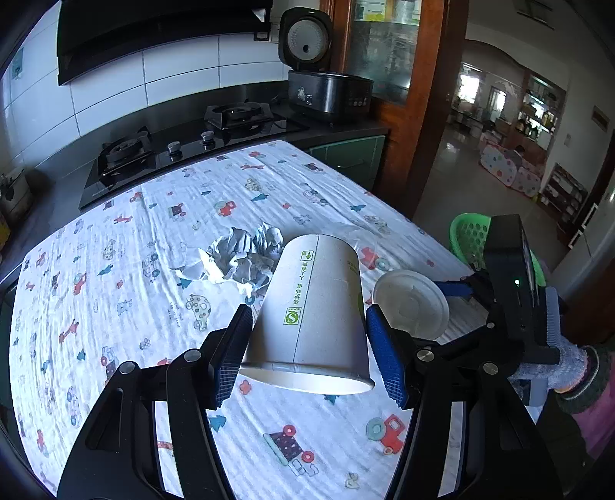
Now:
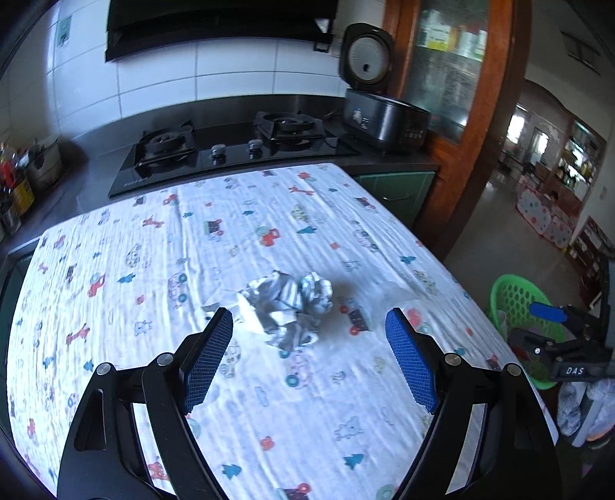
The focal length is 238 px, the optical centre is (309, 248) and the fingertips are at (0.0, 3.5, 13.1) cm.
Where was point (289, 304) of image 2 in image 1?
[245, 254]
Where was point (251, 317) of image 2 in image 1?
[213, 270]
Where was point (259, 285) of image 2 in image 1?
[218, 244]
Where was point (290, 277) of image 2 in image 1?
[244, 232]
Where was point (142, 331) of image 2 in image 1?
[124, 309]
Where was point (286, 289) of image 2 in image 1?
[241, 242]
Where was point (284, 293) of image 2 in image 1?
[240, 245]
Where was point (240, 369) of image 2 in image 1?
[211, 321]
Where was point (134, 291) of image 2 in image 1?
[113, 278]
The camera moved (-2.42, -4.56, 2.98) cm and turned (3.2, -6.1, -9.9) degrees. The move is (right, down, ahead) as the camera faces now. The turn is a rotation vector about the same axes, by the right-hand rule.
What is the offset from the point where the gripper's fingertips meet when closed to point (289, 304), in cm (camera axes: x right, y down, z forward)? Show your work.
Match in image 1: (245, 254)
Lens distortion: small
Corrected for the turn = (245, 254) rotated by (-3.2, 6.1, 9.9) degrees = (270, 258)
Disparity in y = 258 - 304 = -46 px
Pixels from centre = 258 - 248 = 10 px
Depth = (focal length * move down - pixels from centre * move ahead) / disparity = (238 * (-4.56) - 10 * 2.98) / (-46) = (-1085.28 - 29.8) / (-46) = -1115.08 / (-46) = 24.2 cm
Right of the camera ≈ -2.1 cm
Down from the camera ≈ 5.9 cm
Offset = (right, down, depth) - fingertips = (-2.1, 5.9, 24.2) - (0.0, 3.5, 13.1) = (-2.1, 2.4, 11.1) cm
Between the fingers? no
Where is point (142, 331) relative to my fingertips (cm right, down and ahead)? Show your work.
Match in image 1: (124, 309)
Lens distortion: too large to triangulate
Depth by eye ≈ 21.3 cm
Right of the camera ≈ -19.4 cm
Down from the camera ≈ 9.6 cm
Offset = (right, down, depth) - fingertips = (-19.4, 9.6, 21.3) - (0.0, 3.5, 13.1) = (-19.4, 6.1, 8.2) cm
Between the fingers? no
